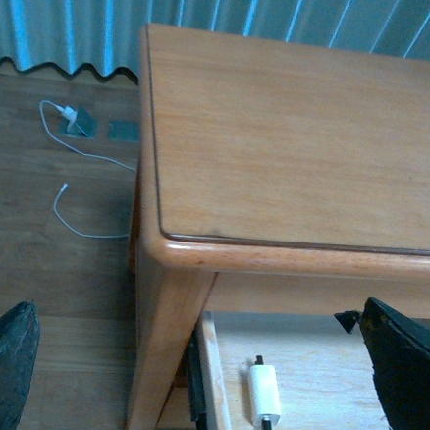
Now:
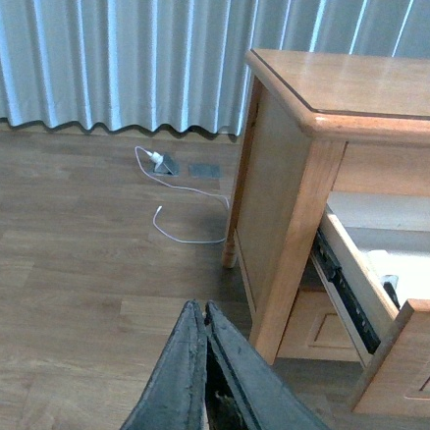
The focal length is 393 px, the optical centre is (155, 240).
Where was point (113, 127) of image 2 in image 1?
[22, 65]
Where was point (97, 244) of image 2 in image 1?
out of view
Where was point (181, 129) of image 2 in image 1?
[104, 72]
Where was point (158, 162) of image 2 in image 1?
[71, 119]
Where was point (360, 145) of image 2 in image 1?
[238, 271]
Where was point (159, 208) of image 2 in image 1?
[64, 186]
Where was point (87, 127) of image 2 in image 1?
out of view
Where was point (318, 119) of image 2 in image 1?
[170, 248]
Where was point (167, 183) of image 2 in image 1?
[78, 149]
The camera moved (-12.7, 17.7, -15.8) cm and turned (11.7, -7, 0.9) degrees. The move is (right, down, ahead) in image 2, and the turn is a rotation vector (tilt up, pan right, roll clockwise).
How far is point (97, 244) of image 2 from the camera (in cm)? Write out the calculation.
Same point in image 1: out of view, so can't triangulate
Depth ≈ 107.1 cm
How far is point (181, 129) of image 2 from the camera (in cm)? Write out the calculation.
Same point in image 1: (104, 72)
Lens distortion: small
With the camera's turn undone = (104, 72) rotated by (-11.7, 7, -0.9) degrees = (152, 162)
Shift in y = 162 - 129 = 33 px
Pixels from centre = 162 - 240 = -78 px
Depth = (focal length * move down - pixels from centre * move ahead) / shift = (393 * 17.7 - (-78) * (-15.8)) / 33 = (6956.1 - 1232.4) / 33 = 5723.7 / 33 = 173.4 cm
